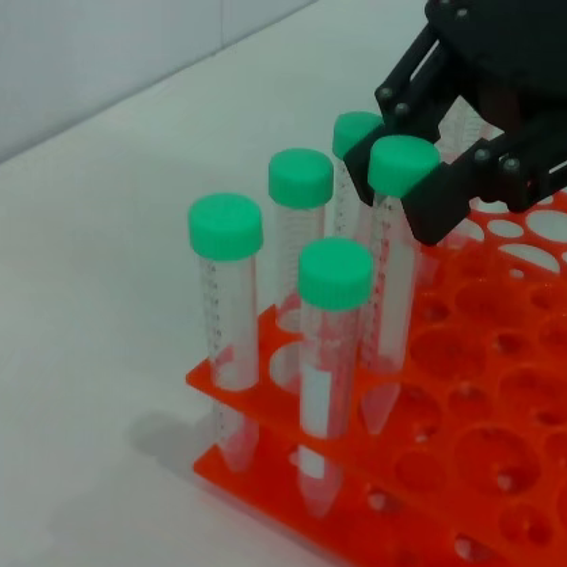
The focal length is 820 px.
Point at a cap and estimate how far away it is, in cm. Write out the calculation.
Pixel: (225, 224)
Endpoints: (189, 227), (262, 227)
Size in the image = 262 - 189 = 73 px
True size ~ 2.0 cm
Depth = focal length * true size / size in the image = 820 * 2.0 / 73 = 22.5 cm
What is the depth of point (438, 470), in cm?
25.2
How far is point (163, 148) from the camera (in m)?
0.478
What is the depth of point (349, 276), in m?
0.217
